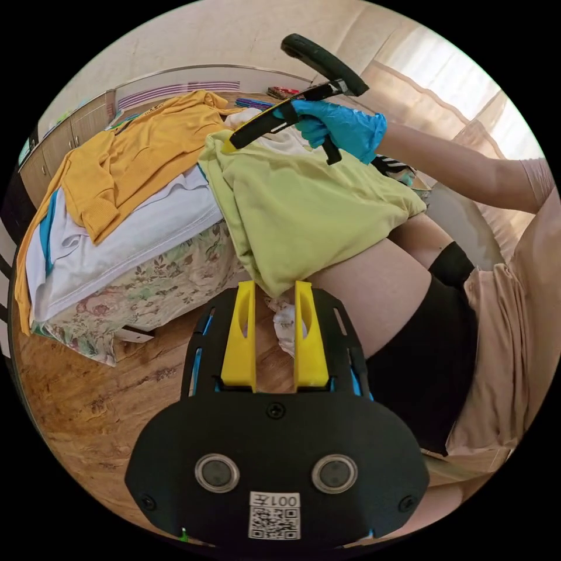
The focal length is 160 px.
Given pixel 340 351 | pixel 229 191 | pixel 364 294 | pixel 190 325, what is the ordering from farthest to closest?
1. pixel 190 325
2. pixel 229 191
3. pixel 364 294
4. pixel 340 351

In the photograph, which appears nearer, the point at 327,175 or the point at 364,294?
the point at 364,294

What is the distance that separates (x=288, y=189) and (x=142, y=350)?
0.923 metres

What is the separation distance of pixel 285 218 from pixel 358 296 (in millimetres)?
143

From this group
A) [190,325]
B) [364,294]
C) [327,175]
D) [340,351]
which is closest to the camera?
[340,351]

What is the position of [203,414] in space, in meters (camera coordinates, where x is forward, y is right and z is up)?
(0.042, -0.028, -0.045)

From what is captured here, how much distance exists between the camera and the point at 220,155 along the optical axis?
0.233 metres

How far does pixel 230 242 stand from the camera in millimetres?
321

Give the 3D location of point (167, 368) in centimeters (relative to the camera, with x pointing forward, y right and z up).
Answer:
(59.7, -54.8, -40.0)

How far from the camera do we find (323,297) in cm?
10.4

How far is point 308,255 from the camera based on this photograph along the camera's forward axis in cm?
21.3

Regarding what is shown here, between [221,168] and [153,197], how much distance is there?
129mm

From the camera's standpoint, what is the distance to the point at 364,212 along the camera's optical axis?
0.246 metres

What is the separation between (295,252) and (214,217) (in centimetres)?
14.3

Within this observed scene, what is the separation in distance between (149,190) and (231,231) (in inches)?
7.23

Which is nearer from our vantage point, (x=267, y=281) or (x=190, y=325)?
(x=267, y=281)

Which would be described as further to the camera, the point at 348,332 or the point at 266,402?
the point at 348,332

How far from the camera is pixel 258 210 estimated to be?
0.223m

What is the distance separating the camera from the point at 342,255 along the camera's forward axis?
0.722 feet

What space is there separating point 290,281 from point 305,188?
164 mm

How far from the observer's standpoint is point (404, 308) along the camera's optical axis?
0.169 m

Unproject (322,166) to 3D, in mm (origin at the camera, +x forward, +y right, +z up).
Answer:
(299, 85, 253)

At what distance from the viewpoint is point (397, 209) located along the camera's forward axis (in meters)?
0.267
